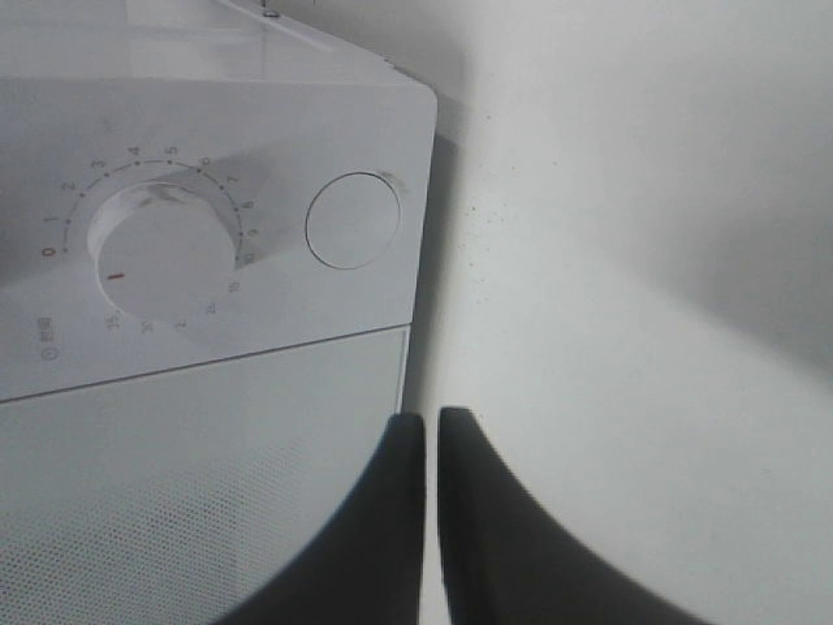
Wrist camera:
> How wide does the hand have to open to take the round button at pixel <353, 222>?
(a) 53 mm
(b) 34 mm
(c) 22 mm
b
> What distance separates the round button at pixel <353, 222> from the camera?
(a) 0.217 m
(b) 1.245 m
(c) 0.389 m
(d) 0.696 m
a
